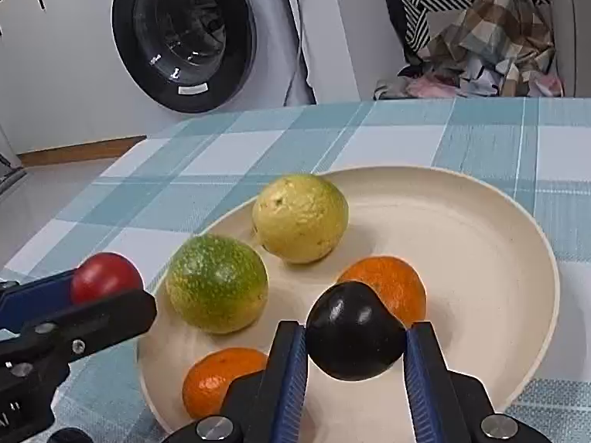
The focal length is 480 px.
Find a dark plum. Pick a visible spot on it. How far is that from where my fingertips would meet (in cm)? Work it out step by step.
Where the fingertips would meet: at (356, 353), depth ≈ 12.9 cm
Dark plum: at (355, 332), depth ≈ 11.5 cm
Forward = object depth - fingertip depth = 11.5 - 12.9 = -1.4 cm
Right of the fingertips ≈ -0.1 cm
Down from the fingertips ≈ -0.9 cm
Total distance = √(forward² + right² + down²) = √((-1.4)² + (-0.1)² + (-0.9)²) = 1.7 cm
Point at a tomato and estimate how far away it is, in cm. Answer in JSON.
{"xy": [106, 278], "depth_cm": 16.8}
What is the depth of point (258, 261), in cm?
22.1
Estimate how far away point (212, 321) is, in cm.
20.8
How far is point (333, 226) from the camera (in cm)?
24.4
